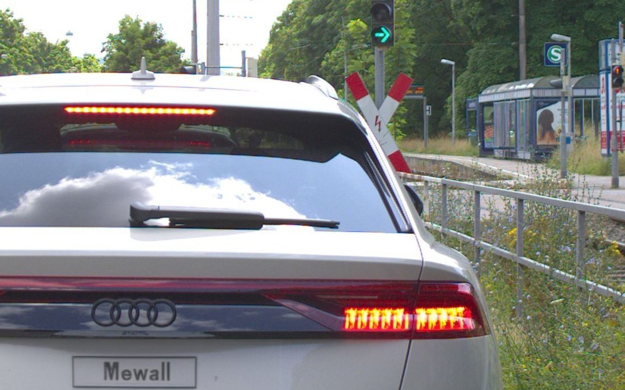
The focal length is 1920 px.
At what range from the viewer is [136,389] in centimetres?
451

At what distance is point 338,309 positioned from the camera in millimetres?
4636

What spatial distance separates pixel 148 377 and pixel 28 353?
287mm

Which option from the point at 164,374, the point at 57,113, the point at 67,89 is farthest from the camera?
the point at 67,89

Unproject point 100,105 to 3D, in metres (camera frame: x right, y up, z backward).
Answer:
(-0.55, 0.23, -4.97)

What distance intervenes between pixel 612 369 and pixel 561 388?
0.43 m

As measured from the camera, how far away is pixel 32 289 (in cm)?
451

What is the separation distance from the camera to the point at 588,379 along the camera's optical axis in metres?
7.92

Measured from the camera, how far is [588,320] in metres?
9.79

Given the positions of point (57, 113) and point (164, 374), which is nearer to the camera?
point (164, 374)

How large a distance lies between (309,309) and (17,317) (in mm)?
700

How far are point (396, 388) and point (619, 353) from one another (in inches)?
150

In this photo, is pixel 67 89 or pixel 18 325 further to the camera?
pixel 67 89

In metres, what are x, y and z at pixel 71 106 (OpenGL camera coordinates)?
(-0.63, 0.23, -4.97)

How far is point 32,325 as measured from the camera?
15.0 feet

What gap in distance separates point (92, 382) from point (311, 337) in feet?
1.73

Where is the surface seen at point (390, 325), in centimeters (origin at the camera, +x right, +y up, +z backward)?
(19, -32, -475)

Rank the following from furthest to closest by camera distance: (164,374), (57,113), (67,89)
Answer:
(67,89)
(57,113)
(164,374)

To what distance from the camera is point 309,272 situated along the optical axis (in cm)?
460

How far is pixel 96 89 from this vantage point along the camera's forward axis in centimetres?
533

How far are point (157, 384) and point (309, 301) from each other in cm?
41

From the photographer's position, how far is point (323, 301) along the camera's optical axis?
15.1 feet

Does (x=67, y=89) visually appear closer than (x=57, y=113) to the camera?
No
